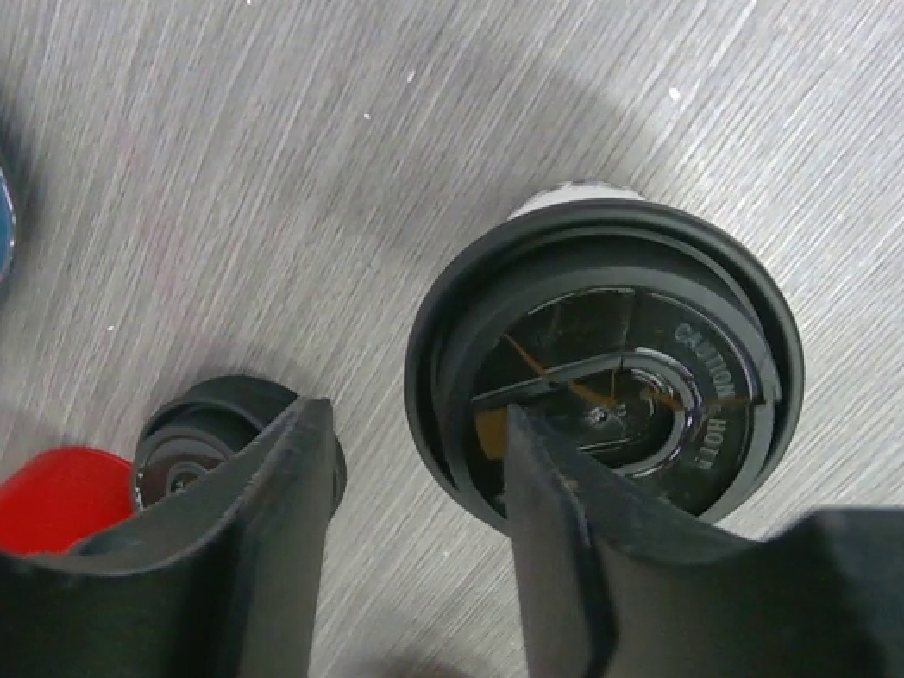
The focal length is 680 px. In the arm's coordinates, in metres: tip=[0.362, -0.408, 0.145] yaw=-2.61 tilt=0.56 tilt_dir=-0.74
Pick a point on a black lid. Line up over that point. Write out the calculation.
Black lid: pixel (604, 359)
Spot straight below the gripper: (425, 393)
Offset right in the image ≈ 0.039 m
Offset up in the image ≈ 0.015 m
Image right, in the arm's axes = (cos(yaw), sin(yaw)) = (cos(-2.61), sin(-2.61)) = (-0.862, -0.507)
Image up, in the arm's axes = (-sin(yaw), cos(yaw)) = (0.507, -0.862)
Move = offset right × image right + offset up × image up = 0.039 × (-0.862, -0.507) + 0.015 × (0.507, -0.862) = (-0.026, -0.033) m
Goal = tip + move = (0.362, -0.408) + (-0.026, -0.033) = (0.336, -0.441) m
Length of the move = √((-0.026)² + (-0.033)²) = 0.042 m
Lined up already (within 0.02 m)? 0.042 ≥ 0.02, so no
